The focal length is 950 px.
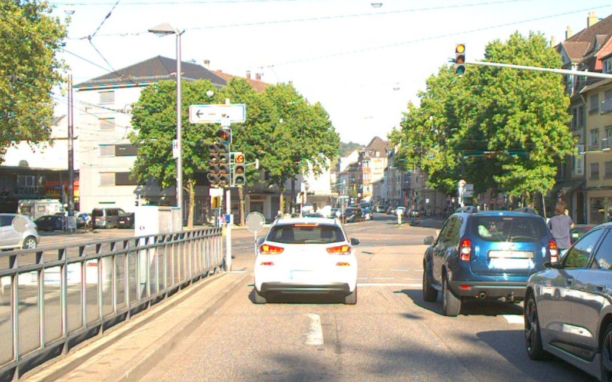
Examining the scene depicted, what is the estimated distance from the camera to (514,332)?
497 inches

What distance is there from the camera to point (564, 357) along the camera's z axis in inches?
383

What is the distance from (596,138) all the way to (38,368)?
2972 inches

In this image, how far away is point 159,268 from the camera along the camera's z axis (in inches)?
543

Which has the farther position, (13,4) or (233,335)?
(13,4)

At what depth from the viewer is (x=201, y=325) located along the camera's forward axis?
13.1 m

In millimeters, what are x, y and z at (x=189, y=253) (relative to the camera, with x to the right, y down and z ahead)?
(-2098, 1086, 17238)

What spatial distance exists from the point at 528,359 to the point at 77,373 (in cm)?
476

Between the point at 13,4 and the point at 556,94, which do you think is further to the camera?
the point at 556,94

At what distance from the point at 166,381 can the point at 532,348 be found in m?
4.21

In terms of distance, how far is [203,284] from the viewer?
18.0 m

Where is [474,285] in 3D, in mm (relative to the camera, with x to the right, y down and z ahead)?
(2529, 1351, 14139)

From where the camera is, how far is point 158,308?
527 inches

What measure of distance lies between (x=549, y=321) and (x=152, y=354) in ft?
13.4

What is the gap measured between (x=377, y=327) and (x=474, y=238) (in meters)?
2.19

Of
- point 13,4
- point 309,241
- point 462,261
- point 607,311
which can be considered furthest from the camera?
point 13,4

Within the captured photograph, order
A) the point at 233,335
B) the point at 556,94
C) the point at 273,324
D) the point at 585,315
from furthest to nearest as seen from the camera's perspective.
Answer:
the point at 556,94
the point at 273,324
the point at 233,335
the point at 585,315

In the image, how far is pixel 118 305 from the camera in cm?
1103

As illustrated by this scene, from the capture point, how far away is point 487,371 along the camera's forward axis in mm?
9372

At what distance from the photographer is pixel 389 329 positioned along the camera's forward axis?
12851 millimetres

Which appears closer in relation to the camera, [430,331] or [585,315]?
[585,315]

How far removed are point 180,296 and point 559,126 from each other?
2443 inches

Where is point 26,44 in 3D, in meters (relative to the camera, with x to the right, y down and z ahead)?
(-15.25, -7.60, 52.77)
